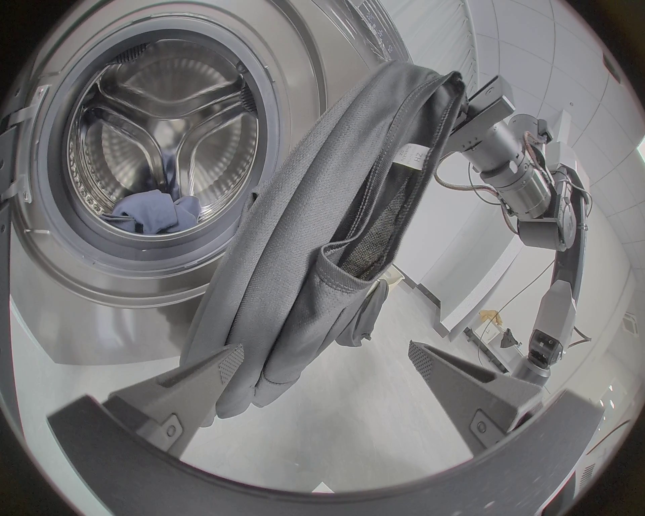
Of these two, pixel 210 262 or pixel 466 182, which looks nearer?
pixel 210 262

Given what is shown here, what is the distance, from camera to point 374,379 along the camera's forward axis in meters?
0.629

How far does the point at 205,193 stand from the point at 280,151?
332 mm

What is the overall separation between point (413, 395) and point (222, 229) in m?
0.989

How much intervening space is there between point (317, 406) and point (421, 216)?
2322mm

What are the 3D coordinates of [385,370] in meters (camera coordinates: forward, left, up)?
(0.705, -0.299, -0.535)

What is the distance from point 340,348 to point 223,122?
88.1cm

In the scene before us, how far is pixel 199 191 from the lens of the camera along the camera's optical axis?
15.69 inches

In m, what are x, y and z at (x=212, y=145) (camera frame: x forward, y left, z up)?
(0.352, 0.281, 0.283)

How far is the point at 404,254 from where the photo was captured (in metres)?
2.218

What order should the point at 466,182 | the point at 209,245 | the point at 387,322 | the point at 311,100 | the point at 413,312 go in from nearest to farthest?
the point at 311,100, the point at 209,245, the point at 387,322, the point at 413,312, the point at 466,182

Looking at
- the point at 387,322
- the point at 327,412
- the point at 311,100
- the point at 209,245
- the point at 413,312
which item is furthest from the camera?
the point at 413,312

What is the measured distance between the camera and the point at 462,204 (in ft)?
5.957

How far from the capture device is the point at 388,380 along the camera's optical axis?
653 millimetres

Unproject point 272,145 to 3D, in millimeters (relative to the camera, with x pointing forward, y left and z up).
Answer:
(202, 65, 147)

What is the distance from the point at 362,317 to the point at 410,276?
77.81 inches

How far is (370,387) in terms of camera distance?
1.908 ft

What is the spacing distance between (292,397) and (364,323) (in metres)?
0.337

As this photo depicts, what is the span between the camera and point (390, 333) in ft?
3.300

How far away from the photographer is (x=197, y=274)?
250 millimetres

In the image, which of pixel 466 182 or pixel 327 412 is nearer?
pixel 327 412

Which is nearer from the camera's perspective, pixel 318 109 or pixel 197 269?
pixel 318 109

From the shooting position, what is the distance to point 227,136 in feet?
1.200
